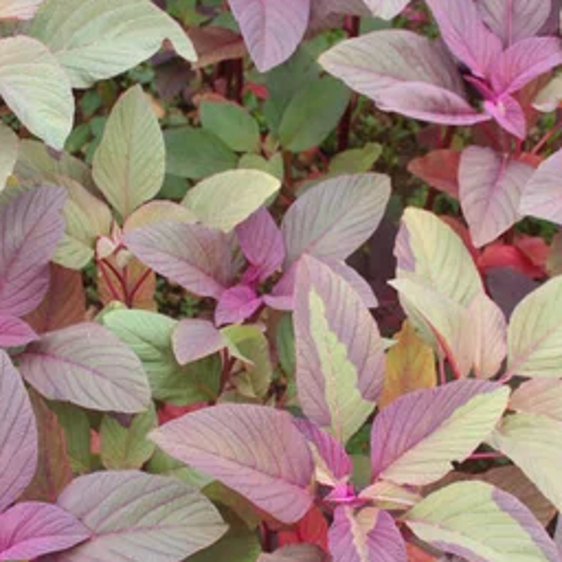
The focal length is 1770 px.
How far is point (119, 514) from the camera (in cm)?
94.9
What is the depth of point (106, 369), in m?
1.003
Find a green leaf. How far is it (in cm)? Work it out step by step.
Location: (104, 31)
Edges: (31, 27), (187, 38)
Apparent size = √((187 - 31)² + (38 - 27)²) = 156 px
Real size ≈ 9.3 cm
Distance = focal length × real size / apparent size = 1770 × 9.3 / 156 = 105.5 cm
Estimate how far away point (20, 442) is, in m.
0.936
